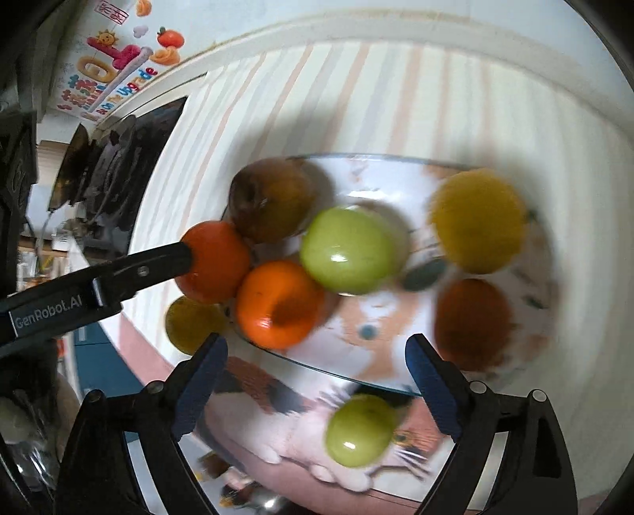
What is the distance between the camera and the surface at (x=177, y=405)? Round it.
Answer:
Approx. 6 cm.
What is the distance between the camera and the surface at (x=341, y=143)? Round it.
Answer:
Approx. 20 cm.
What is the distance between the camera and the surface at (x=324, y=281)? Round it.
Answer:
Approx. 15 cm.
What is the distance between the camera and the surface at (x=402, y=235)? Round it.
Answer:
Approx. 17 cm.
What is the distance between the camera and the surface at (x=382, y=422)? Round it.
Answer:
Approx. 13 cm.
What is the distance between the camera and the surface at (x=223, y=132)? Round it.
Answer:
Approx. 27 cm.
